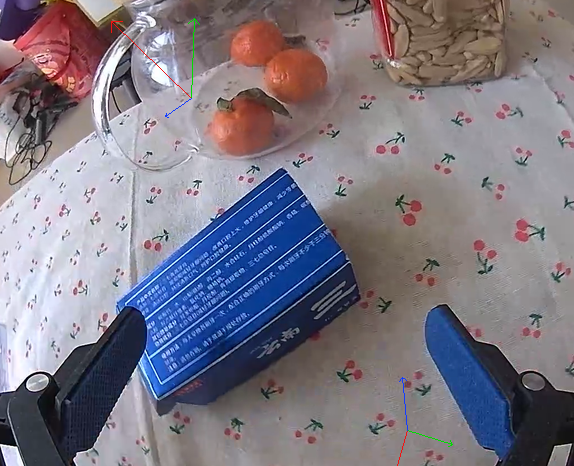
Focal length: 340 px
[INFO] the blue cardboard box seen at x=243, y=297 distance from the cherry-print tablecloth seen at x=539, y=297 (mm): 140
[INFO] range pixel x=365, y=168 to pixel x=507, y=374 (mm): 140
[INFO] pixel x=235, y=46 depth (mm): 157
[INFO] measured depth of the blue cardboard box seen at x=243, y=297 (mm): 139
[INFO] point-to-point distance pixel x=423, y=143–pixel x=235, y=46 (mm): 116
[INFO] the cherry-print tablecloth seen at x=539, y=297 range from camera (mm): 132
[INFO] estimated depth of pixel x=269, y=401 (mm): 159
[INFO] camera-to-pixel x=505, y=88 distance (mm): 174
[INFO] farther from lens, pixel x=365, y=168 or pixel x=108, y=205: pixel x=108, y=205
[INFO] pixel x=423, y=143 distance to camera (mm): 181
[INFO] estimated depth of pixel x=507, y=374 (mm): 68
